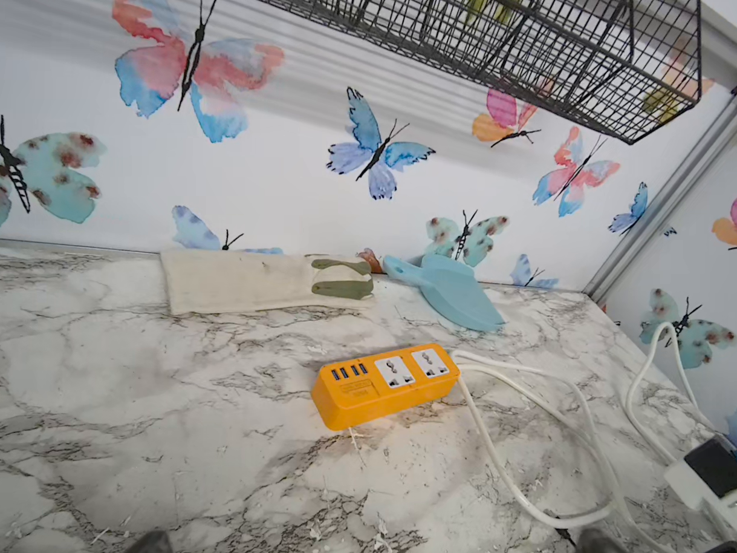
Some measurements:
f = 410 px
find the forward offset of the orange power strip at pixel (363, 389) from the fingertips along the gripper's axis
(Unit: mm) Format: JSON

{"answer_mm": 245}

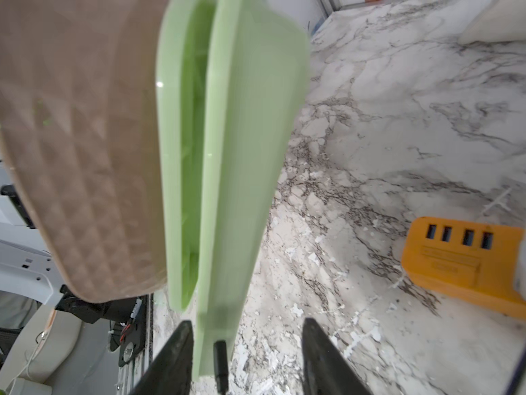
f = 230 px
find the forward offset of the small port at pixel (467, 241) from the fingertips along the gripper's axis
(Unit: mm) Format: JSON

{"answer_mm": 80}

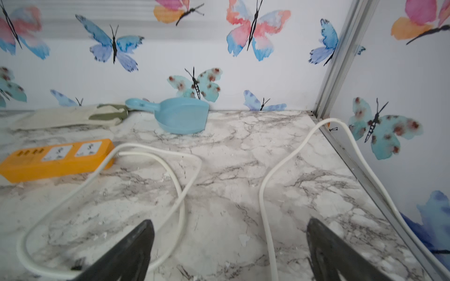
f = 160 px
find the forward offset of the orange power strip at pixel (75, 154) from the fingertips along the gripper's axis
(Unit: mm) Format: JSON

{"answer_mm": 172}

